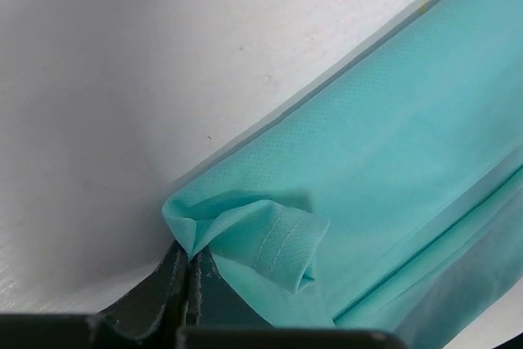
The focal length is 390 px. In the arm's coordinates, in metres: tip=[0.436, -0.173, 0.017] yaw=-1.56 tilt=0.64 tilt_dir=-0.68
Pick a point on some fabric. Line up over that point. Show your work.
Fabric: pixel (348, 217)
Spot straight below the gripper: (191, 249)
Error right in the image ≈ 0.078 m
Error up in the image ≈ 0.000 m
Image right, in the arm's axes = (cos(yaw), sin(yaw)) = (cos(-1.56), sin(-1.56)) = (0.011, -1.000)
Image up, in the arm's axes = (-sin(yaw), cos(yaw)) = (1.000, 0.011)
Move = error right × image right + error up × image up = 0.078 × (0.011, -1.000) + 0.000 × (1.000, 0.011) = (0.001, -0.078) m
New position = tip + move = (0.436, -0.173) + (0.001, -0.078) = (0.437, -0.251) m
Length of the move = √(0.001² + (-0.078)²) = 0.078 m
Lined up before the move (within 0.02 m)? 0.078 ≥ 0.02, so no
